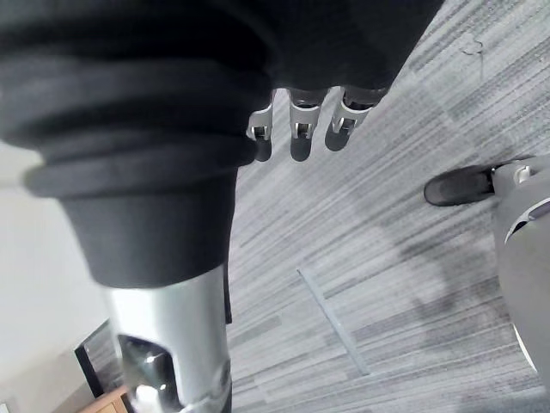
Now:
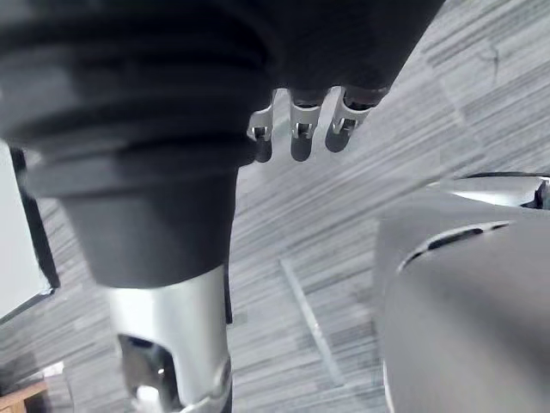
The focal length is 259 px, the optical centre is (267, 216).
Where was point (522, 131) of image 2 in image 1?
[516, 125]
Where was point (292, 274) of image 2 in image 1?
[312, 281]
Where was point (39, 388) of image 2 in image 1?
hidden
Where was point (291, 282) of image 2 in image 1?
[313, 288]
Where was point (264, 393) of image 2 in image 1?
[305, 382]
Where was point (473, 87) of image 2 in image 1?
[460, 86]
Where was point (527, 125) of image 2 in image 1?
[520, 118]
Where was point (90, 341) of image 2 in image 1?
hidden
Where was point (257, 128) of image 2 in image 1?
on the gripper
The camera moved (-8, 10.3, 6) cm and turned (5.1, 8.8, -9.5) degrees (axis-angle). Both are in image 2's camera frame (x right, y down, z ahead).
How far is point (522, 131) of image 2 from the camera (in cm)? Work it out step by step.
Match in image 1: (516, 125)
Lens distortion: small
With the camera's turn undone = (516, 125) rotated by (-5.1, -8.8, 9.5) degrees = (453, 192)
Disparity in x = 453 − 522 = -69 px
Pixels from centre = 453 − 267 = 186 px
Depth = (focal length × move right − pixels from centre × move ahead) / disparity = (259 × (-8) − 186 × 6) / (-69) = (-2072 − 1116) / (-69) = -3188 / (-69) = 46.2 cm
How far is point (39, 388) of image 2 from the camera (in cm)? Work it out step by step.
Match in image 1: hidden, so can't triangulate
Depth by eye ≈ 95.6 cm
